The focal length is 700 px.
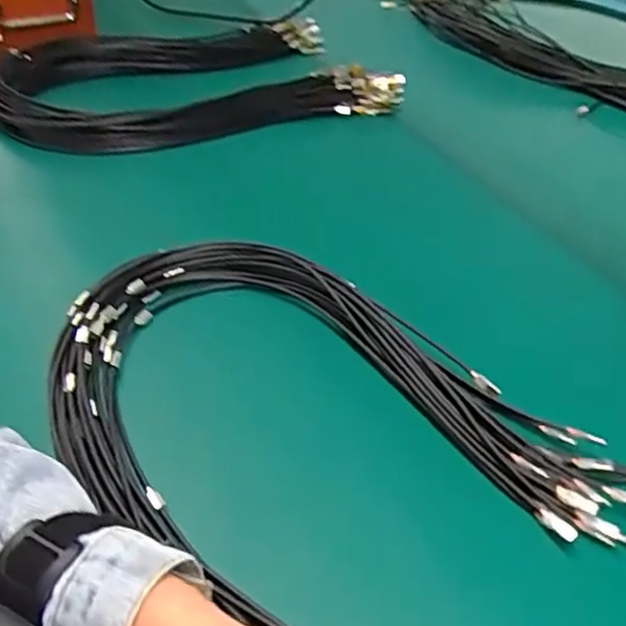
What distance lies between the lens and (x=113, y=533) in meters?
0.326

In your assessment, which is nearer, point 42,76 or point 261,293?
point 261,293

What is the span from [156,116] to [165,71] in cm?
14.5

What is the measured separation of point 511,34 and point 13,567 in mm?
1040

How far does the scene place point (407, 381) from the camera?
52.0 centimetres

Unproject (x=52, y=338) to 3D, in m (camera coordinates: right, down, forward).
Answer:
(-0.317, 0.031, 0.844)

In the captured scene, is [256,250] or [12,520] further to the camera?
[256,250]

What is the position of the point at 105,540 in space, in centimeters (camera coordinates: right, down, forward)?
(-9.6, 10.5, 32.0)

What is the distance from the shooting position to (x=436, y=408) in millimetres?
495

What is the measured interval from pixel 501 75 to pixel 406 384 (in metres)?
0.702

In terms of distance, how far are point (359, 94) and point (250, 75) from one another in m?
0.149

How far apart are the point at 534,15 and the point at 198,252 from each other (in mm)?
1004

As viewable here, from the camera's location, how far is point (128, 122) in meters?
0.786

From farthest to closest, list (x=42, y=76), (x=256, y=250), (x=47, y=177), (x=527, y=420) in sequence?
1. (x=42, y=76)
2. (x=47, y=177)
3. (x=256, y=250)
4. (x=527, y=420)

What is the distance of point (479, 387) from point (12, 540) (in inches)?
12.89

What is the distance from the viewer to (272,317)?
0.587 metres

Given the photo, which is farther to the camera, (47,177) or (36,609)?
(47,177)

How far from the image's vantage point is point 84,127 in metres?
0.782

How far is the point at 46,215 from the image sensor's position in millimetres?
811

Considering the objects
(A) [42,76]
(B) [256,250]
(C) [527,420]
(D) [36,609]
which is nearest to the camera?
(D) [36,609]

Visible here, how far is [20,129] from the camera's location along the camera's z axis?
796mm

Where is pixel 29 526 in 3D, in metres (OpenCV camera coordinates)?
(-0.135, 0.102, 0.330)

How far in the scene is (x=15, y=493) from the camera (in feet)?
1.130
